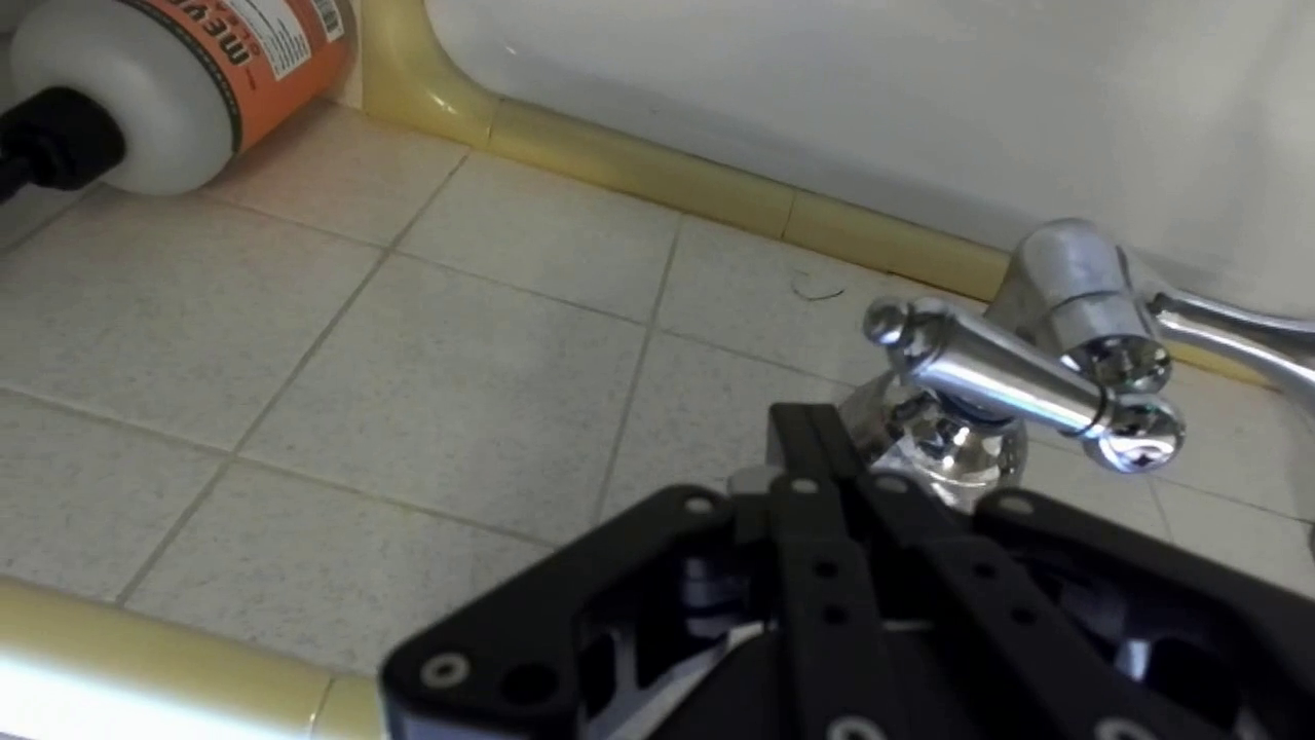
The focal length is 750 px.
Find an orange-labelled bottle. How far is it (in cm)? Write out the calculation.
Position in the image: (190, 87)
Edges: (15, 101), (311, 101)
Apparent size = 311 - 15 = 296 px
True size ≈ 10.1 cm
Depth = focal length * true size / apparent size = 750 * 10.1 / 296 = 25.6 cm
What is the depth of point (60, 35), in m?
0.235
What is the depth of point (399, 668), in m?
0.085
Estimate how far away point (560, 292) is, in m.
0.309
